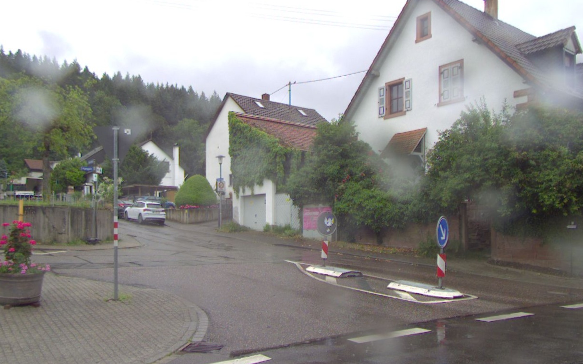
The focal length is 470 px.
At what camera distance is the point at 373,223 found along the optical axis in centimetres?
2073

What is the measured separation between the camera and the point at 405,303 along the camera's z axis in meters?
10.8

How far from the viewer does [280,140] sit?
89.4 feet

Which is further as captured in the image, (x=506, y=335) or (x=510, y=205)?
(x=506, y=335)

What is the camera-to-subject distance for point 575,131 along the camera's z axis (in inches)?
611

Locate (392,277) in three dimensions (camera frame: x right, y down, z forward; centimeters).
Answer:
(236, 219, 1141)

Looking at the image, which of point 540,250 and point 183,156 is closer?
point 540,250

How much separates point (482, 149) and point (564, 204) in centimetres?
273

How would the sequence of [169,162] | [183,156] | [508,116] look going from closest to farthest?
[508,116], [169,162], [183,156]

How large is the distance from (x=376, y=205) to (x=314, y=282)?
7.87 metres

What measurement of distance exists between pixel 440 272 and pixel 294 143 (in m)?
17.8

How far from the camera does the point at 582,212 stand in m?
15.8

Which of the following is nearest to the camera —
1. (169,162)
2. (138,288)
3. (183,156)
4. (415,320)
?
(138,288)

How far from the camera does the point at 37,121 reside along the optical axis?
70.1 feet

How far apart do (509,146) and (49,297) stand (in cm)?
1361

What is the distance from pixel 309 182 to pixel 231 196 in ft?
25.9

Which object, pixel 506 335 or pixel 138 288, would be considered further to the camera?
pixel 506 335

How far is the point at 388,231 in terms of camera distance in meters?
21.0

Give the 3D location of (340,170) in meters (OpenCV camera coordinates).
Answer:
(2.21, -0.48, 22.77)

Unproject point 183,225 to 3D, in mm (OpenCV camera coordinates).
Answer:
(-7035, 2678, 30000)

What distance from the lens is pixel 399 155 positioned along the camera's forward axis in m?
22.8

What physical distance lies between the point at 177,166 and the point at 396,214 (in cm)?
4456

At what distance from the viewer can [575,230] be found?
15813 mm
